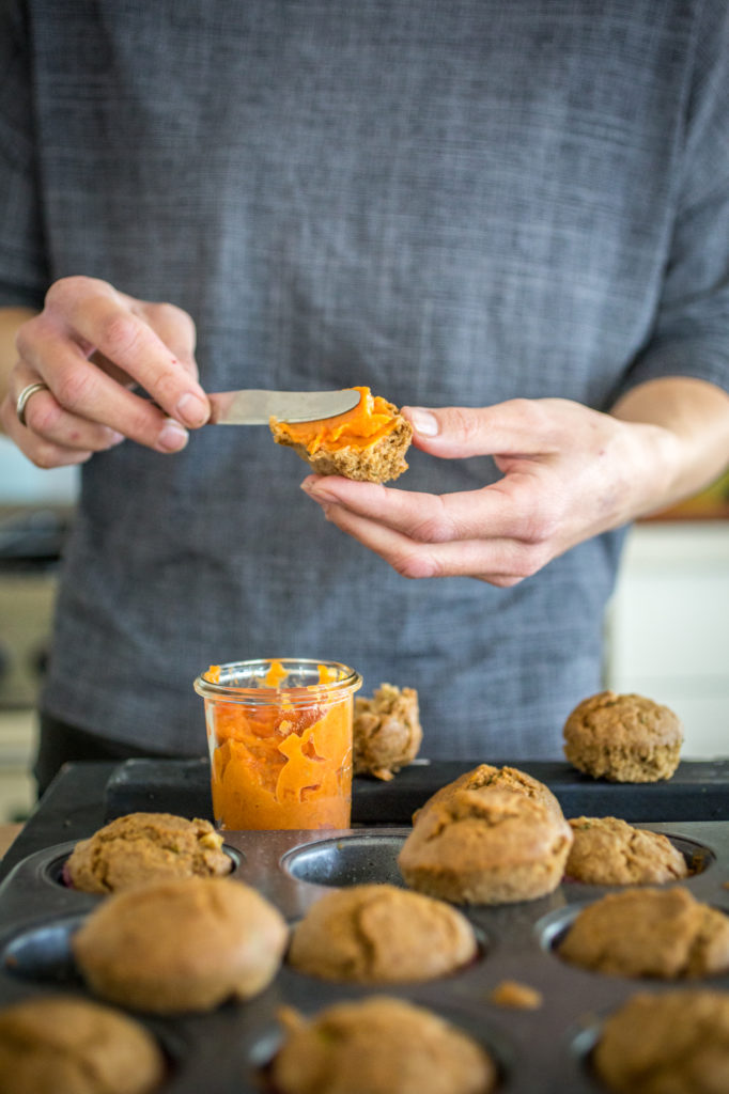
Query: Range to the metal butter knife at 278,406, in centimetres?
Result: 76.9 centimetres or so.
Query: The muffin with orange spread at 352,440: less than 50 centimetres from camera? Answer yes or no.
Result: no
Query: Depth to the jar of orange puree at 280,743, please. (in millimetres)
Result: It's about 695 millimetres away.
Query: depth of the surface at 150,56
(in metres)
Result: It's roughly 0.971 metres from the lens.
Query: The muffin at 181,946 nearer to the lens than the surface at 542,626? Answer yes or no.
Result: yes
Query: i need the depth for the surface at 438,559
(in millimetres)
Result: It's about 771 millimetres away.
